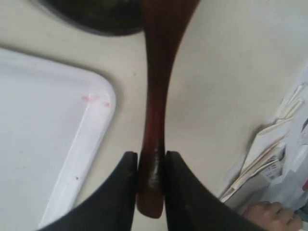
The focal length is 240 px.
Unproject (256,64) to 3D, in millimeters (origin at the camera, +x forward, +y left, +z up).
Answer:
(303, -130, 52)

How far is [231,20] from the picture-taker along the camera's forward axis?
234mm

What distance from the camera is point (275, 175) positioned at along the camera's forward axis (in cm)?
54.4

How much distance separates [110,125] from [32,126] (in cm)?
6.2

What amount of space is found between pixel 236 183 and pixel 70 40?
1.347 feet

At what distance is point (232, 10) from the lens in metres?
0.228

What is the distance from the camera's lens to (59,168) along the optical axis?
196mm

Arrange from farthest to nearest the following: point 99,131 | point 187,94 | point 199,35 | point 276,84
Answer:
point 276,84 > point 187,94 > point 199,35 > point 99,131

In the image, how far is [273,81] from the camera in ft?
1.167

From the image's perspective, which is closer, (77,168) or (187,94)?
(77,168)

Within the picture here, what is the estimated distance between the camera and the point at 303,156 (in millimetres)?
740

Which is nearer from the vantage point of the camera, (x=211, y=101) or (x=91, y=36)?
(x=91, y=36)

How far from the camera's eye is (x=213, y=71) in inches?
10.13

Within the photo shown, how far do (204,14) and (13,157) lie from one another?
0.189 meters

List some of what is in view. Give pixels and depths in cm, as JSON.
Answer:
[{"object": "reddish-brown spoon", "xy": [156, 110], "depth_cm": 9.7}]

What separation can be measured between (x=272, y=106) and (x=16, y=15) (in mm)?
386

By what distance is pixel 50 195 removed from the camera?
0.204 meters

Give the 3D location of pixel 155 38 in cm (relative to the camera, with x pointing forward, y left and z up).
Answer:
(8.3, -0.1, 2.3)
